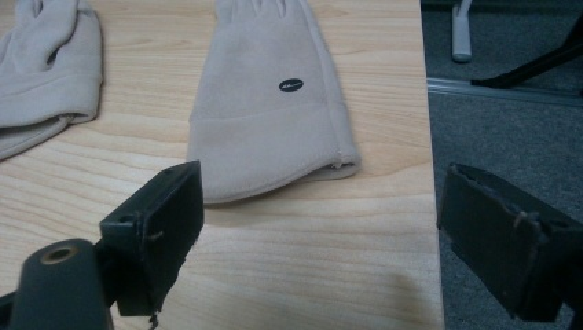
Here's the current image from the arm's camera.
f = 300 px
Input: Compared with the surface at (376, 74), is the surface at (24, 32) farther from the camera? Return a boolean.
Output: True
Input: How much distance lies between the surface at (362, 135) and the surface at (337, 252), point to point? Roughly is fine. Tell me briefly.
Output: They're about 3 inches apart.
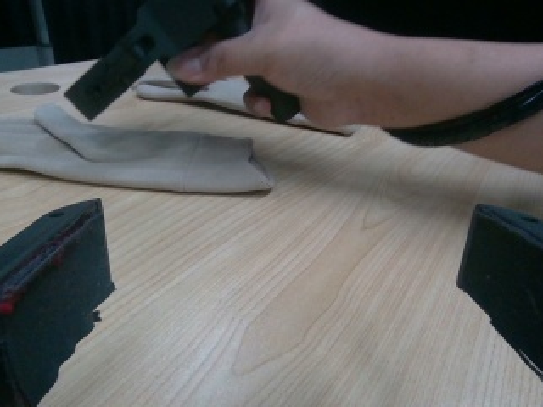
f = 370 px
Input: Compared with the surface at (216, 256), is the surface at (136, 311) farther from the camera? Return a boolean.
Output: False
Input: How much distance lies between the surface at (297, 43) and the surface at (321, 319), point to point? Roughly is fine. Tell me briefly.
Output: They're about 6 inches apart.
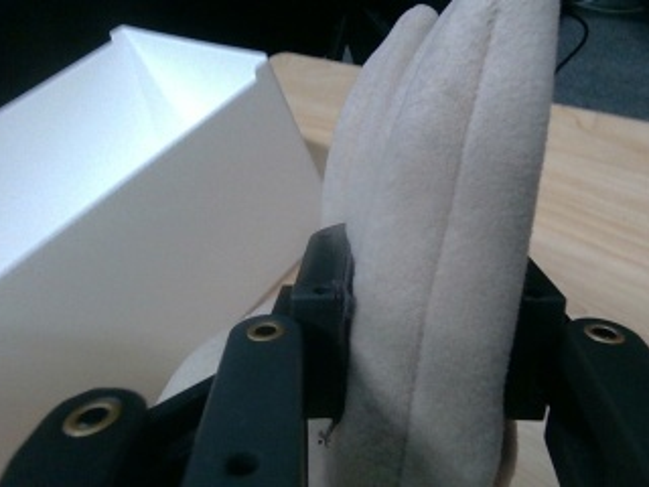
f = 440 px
Input: Compared with the surface at (447, 410), is the surface at (94, 244) farther from the camera? Return a boolean.
Output: True
Input: How much distance lies between the surface at (94, 244) and the surface at (289, 128), point to point? Roughly is fine. Tell me briefly.
Output: They're about 5 inches apart.
